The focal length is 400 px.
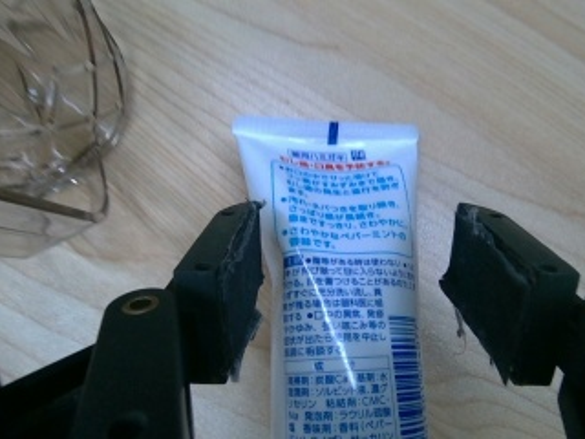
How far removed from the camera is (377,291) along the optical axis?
0.325 feet

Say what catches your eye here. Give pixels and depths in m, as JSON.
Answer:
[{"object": "toothpaste tube", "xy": [350, 275], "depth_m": 0.100}]

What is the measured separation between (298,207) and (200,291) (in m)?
0.045

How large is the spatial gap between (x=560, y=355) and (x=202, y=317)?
0.066 m

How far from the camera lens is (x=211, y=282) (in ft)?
0.234

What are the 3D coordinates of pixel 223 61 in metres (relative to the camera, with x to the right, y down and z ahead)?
(-0.025, -0.059, 0.150)

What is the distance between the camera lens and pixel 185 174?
0.460 ft

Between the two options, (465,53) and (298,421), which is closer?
(298,421)

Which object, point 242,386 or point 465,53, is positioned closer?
point 242,386

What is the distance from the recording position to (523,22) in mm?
151

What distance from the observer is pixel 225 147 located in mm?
142

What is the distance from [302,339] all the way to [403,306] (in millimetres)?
28

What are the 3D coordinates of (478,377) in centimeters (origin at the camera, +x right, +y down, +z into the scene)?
(5.9, 5.0, 12.1)

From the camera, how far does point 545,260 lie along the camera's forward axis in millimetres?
69

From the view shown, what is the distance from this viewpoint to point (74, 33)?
0.485 feet

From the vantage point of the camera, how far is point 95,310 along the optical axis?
0.429 ft

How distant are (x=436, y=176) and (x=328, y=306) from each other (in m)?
0.069

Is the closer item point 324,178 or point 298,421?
point 298,421
